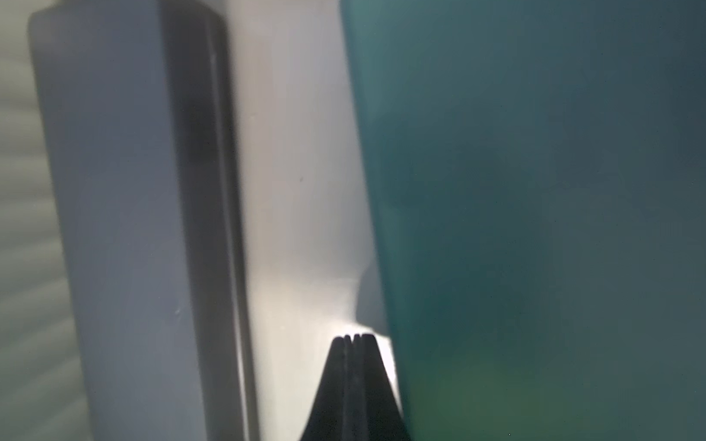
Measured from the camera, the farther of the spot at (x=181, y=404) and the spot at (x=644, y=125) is the spot at (x=181, y=404).
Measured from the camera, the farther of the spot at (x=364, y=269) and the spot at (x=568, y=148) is the spot at (x=364, y=269).
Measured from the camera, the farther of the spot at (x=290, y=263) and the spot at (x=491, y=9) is the spot at (x=290, y=263).
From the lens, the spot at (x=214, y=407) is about 0.103 m away.
